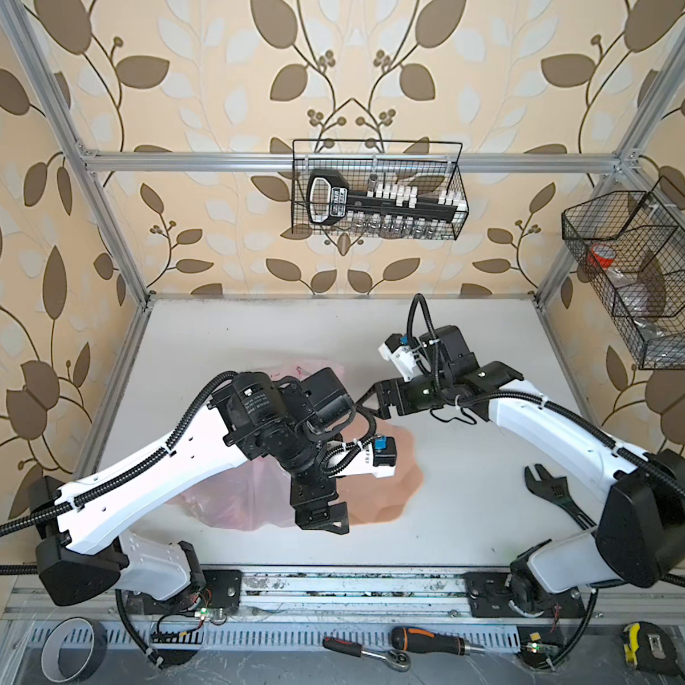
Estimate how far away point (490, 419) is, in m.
0.60
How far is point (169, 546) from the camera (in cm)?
63.5
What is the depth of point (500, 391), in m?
0.59
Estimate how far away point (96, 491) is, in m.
0.40
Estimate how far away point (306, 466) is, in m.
0.52
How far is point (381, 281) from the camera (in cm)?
122.4
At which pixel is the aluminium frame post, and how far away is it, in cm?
(142, 289), 123.9 cm
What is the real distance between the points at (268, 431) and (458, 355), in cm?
36.4
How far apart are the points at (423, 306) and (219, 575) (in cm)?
60.3
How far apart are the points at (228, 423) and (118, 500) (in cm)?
12.3
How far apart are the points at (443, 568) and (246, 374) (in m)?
0.58
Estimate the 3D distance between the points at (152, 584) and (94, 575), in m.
0.19
